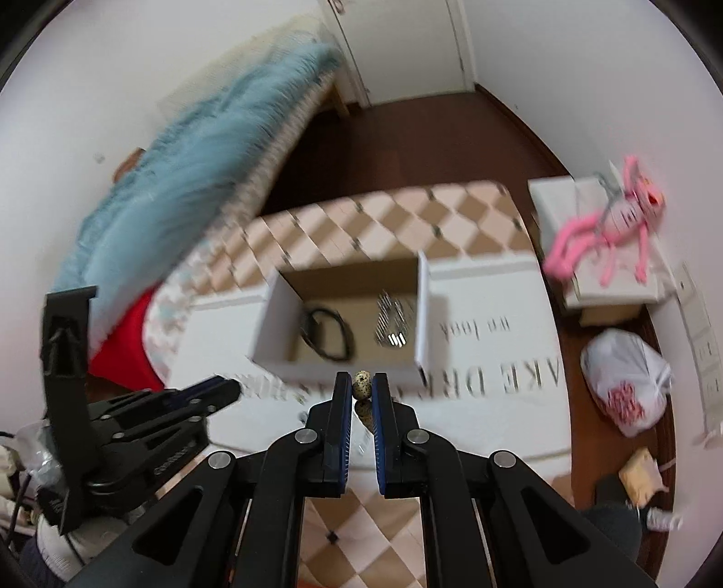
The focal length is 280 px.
How far back from the lens is the box at <272, 314>? Answer in centimeters. Answer in a sentence. Write "unknown" for anything that's not in the picture.

In this image, the depth of the box at <272, 314> is roughly 32.0 cm.

